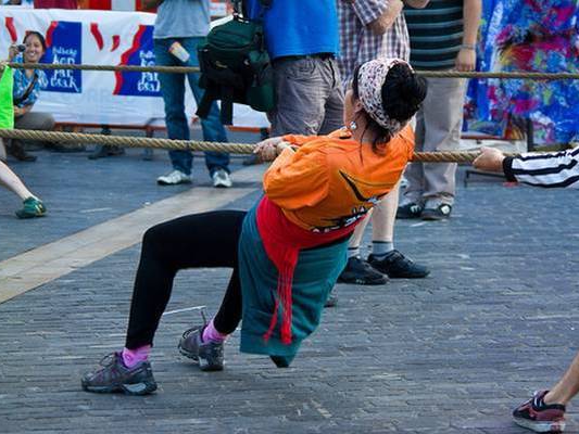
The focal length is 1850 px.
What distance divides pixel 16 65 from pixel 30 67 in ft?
1.07

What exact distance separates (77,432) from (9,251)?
4.75m

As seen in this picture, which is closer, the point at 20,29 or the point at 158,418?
the point at 158,418

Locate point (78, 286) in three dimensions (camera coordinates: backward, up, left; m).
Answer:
(-9.17, -0.35, 1.05)

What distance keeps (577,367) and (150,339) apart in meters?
1.60

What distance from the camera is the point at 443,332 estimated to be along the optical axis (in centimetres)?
793

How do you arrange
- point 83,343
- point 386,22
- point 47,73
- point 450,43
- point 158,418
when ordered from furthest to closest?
point 47,73 > point 450,43 > point 386,22 > point 83,343 > point 158,418

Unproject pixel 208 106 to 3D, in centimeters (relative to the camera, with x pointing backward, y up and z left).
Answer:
(-845, 50, 37)

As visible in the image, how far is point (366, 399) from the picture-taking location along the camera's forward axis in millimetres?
6585

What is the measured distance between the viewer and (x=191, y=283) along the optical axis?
30.6 ft

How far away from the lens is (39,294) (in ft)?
29.2

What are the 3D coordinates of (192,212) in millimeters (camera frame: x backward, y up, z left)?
(-12391, 33, 648)

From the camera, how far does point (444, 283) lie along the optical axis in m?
9.38

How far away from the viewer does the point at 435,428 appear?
6144 mm

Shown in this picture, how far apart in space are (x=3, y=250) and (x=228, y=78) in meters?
2.78

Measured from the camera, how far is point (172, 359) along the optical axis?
7.33 m

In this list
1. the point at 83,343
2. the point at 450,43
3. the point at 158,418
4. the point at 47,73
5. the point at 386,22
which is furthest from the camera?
the point at 47,73

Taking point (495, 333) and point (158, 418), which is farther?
point (495, 333)

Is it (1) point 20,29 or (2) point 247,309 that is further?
(1) point 20,29

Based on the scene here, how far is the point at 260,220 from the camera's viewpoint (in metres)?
6.42

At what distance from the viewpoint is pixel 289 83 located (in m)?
8.71

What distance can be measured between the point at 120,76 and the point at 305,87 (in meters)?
9.13

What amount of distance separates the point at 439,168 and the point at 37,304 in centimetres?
417
